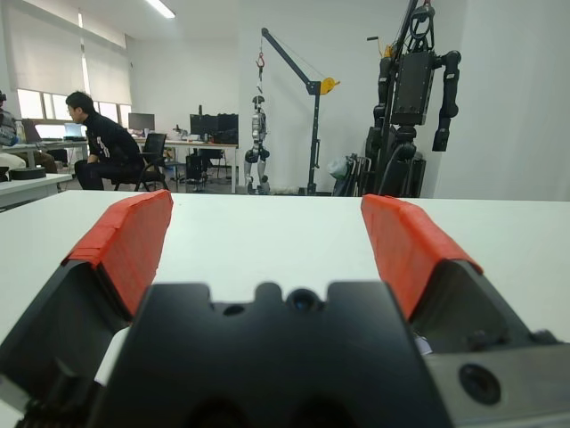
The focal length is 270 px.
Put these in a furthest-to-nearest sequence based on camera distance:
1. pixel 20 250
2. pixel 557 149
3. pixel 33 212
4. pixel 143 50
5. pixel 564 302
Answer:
1. pixel 143 50
2. pixel 557 149
3. pixel 33 212
4. pixel 20 250
5. pixel 564 302

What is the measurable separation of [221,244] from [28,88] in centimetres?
408.0

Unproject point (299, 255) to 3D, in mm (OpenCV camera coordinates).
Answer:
(43, 42, 360)

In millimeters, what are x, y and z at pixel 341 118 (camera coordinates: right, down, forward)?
(796, -1149, 2901)

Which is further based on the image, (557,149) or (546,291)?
(557,149)

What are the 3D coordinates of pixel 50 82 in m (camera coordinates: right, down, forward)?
(-2.665, -1.736, 3.223)

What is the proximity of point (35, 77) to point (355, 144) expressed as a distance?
3796mm

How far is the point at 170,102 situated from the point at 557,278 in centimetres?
453.5

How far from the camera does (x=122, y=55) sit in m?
4.070

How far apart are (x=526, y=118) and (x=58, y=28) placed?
515.6 centimetres

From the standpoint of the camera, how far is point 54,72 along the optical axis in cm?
325.3

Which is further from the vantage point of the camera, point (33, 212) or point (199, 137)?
point (199, 137)

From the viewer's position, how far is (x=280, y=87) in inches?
113.69

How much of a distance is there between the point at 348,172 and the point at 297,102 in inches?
37.72

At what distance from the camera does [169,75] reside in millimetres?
3906

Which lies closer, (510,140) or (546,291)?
(546,291)

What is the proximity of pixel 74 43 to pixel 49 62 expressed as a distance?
48.1 centimetres

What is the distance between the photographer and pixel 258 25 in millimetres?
2742

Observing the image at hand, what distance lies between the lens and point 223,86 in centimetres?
382.8

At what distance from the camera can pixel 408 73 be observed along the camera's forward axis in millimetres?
1558

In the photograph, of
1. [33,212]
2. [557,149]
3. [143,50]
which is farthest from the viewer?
[143,50]

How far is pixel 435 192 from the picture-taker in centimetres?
263.0

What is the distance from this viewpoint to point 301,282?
29.3cm
